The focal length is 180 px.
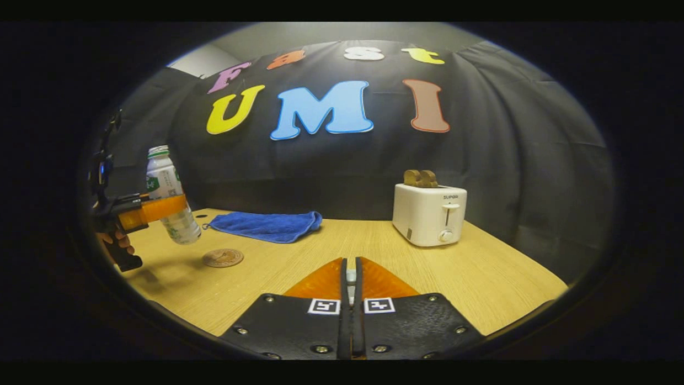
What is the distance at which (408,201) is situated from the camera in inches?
15.15

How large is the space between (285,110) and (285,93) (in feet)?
0.327

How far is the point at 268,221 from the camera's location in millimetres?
453

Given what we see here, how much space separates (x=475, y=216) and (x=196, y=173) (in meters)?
1.222

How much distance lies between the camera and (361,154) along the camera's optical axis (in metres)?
0.541

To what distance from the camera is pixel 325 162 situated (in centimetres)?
56.0

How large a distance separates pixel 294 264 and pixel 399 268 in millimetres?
188

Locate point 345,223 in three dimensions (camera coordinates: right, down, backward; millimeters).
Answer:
(10, 115, -552)

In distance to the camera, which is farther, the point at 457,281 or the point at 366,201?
the point at 366,201

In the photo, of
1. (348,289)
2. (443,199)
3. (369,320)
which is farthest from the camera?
(443,199)

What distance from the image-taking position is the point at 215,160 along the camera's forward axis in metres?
0.617

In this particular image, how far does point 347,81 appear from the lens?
0.518 meters

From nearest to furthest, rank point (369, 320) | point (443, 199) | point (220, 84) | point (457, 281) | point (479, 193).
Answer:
point (369, 320) → point (457, 281) → point (443, 199) → point (479, 193) → point (220, 84)

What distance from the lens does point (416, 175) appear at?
15.64 inches

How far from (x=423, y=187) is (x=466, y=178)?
26.5 cm

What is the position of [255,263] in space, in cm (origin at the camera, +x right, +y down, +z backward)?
(-16.1, 15.0, -27.1)

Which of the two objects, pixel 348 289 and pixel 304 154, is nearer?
pixel 348 289

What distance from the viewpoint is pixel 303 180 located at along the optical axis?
0.584 m

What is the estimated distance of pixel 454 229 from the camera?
0.310 metres

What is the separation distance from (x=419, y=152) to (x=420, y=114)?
158 millimetres

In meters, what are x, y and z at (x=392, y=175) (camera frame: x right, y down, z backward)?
(0.163, -0.063, -0.542)

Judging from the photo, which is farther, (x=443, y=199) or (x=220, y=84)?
(x=220, y=84)

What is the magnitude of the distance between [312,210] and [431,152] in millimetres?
471
